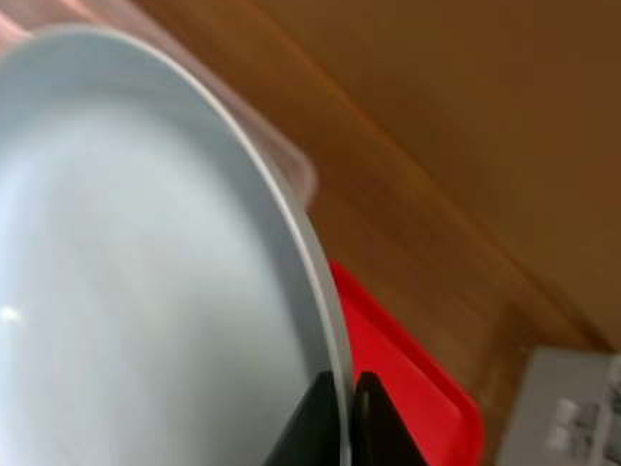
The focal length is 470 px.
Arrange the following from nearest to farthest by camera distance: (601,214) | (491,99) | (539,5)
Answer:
(539,5)
(491,99)
(601,214)

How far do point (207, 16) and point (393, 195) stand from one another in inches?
9.54

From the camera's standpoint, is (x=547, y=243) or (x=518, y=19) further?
(x=547, y=243)

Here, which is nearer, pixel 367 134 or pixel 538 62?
pixel 538 62

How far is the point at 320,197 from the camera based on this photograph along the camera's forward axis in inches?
17.32

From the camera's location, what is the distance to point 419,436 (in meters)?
0.455

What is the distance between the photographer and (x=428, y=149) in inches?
19.23

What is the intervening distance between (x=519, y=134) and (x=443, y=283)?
0.179m

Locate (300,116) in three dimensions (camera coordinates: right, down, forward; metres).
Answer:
(-0.009, -0.109, 0.440)

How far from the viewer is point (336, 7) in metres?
0.399

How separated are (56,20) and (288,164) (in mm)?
203

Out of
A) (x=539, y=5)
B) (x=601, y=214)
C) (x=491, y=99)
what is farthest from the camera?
(x=601, y=214)

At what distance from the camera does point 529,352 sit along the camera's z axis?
1.839 feet

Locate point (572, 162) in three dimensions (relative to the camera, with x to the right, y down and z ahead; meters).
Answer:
(0.241, -0.065, 0.406)

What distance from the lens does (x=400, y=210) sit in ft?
1.600

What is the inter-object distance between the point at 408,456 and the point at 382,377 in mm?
402

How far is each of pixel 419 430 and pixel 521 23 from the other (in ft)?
1.239

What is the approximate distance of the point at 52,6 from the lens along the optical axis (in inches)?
13.66

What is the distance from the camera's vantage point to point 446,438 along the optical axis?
0.473m

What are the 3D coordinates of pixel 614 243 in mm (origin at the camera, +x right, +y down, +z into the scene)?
(320, 11, 461)

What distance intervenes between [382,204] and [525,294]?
24.7 cm

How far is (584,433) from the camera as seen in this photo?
17.96 inches
